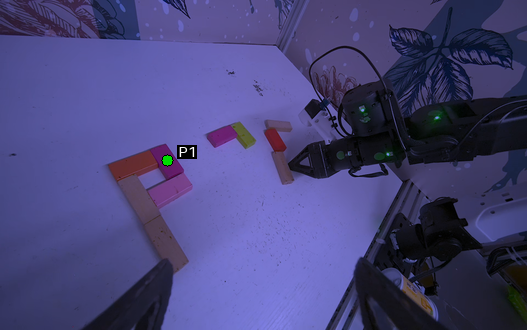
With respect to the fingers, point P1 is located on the left.
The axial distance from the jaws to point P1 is 22.2 centimetres.
